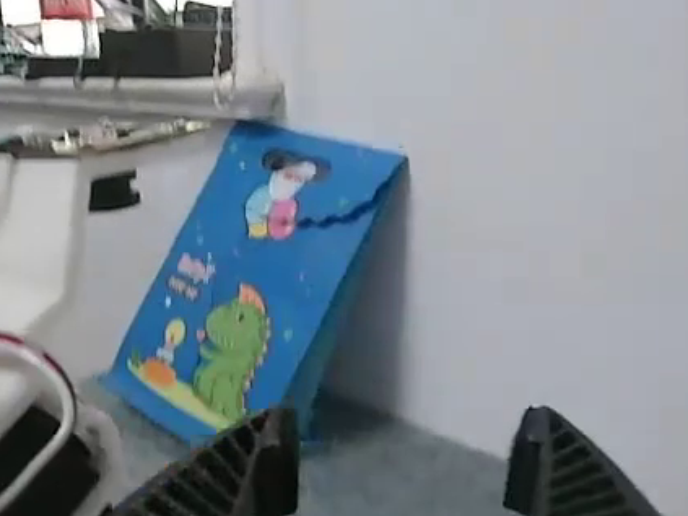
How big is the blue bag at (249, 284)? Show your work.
True span ≈ 25.7 cm
Edge pixels: (194, 440), (303, 135)
Span in pixels = √((303 − 194)² + (440 − 135)²) = 324 px
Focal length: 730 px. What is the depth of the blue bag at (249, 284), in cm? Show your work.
Distance from the camera = focal length × true span ÷ span in pixels = 730 × 25.7 ÷ 324 = 57.9 cm
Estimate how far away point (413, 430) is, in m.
0.580
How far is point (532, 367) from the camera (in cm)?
51.4
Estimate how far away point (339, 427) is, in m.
0.585
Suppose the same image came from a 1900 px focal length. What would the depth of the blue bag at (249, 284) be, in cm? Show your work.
Distance from the camera = focal length × true span ÷ span in pixels = 1900 × 25.7 ÷ 324 = 150.7 cm
